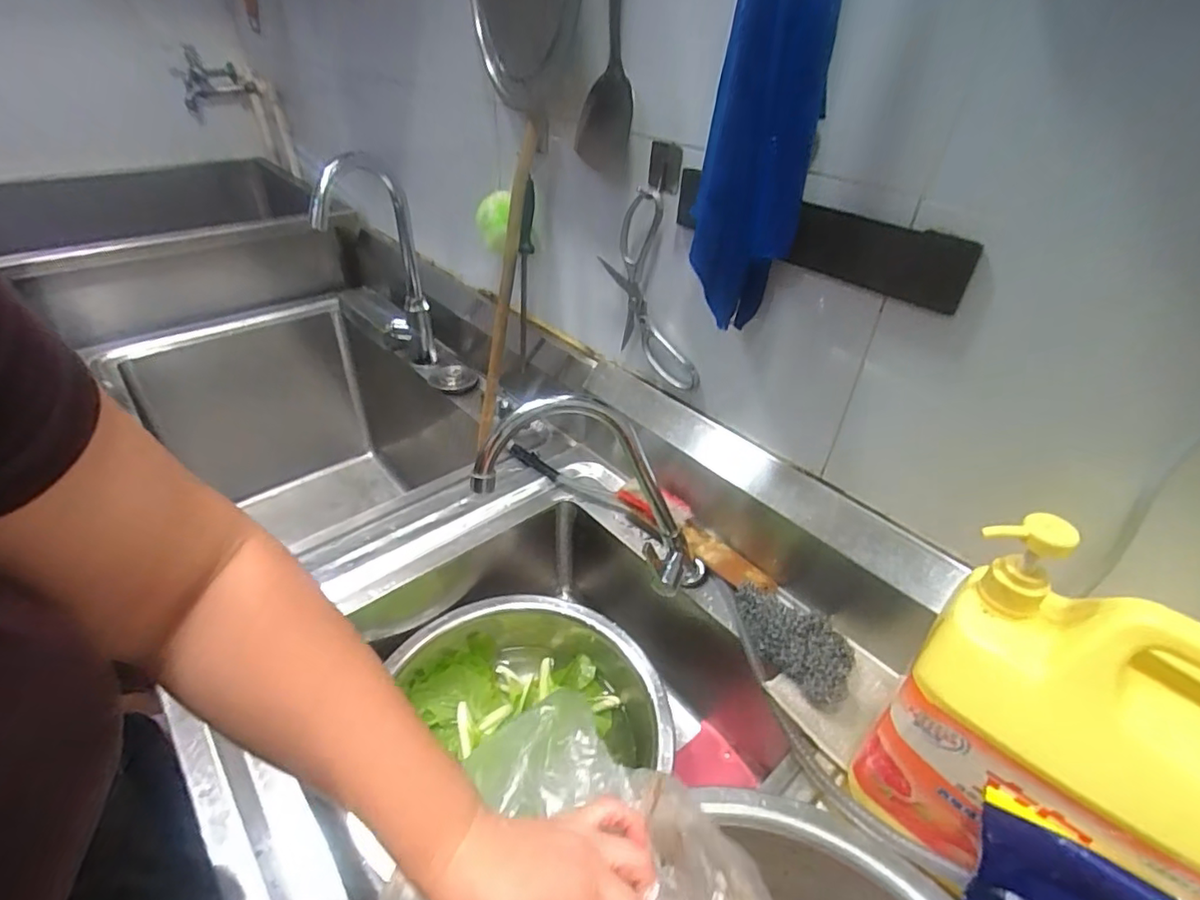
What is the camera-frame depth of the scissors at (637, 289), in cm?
69.4
